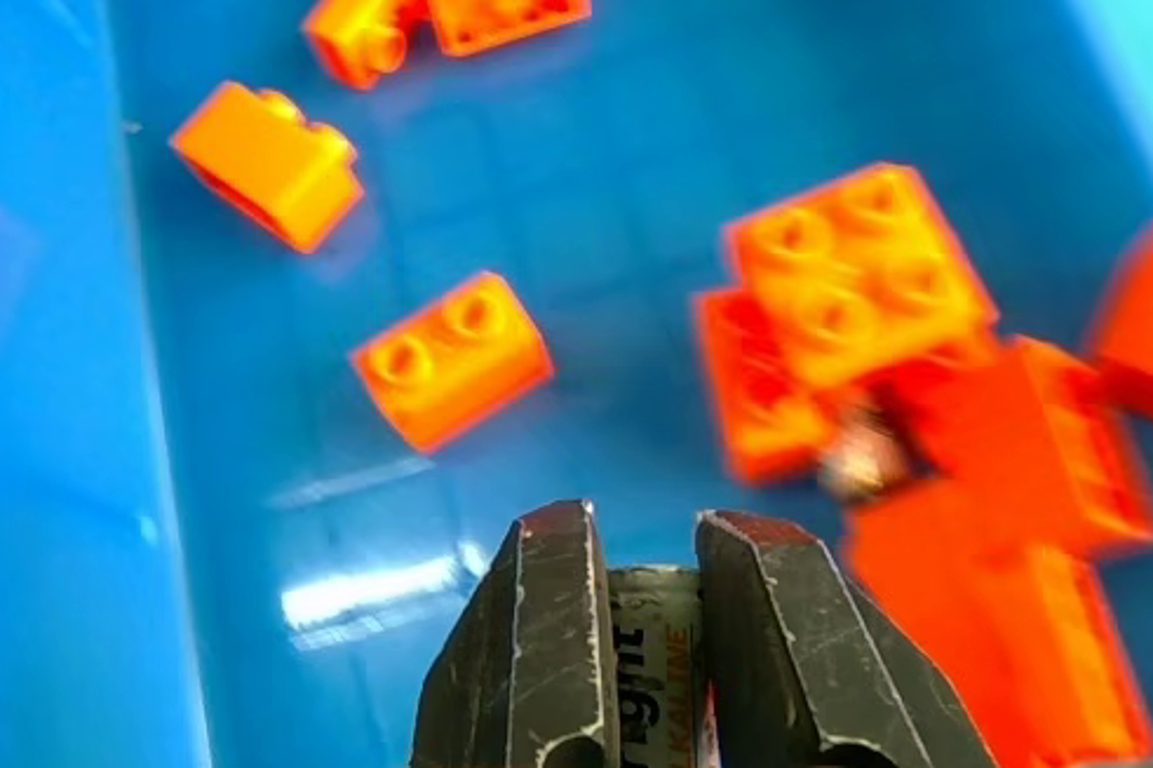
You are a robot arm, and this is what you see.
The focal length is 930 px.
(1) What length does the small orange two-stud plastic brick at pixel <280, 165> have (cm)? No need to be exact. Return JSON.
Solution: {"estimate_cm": 3}
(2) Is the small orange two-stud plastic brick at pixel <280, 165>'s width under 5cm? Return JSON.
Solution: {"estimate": true}
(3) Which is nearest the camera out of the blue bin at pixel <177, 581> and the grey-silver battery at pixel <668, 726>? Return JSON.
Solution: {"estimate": "grey-silver battery"}
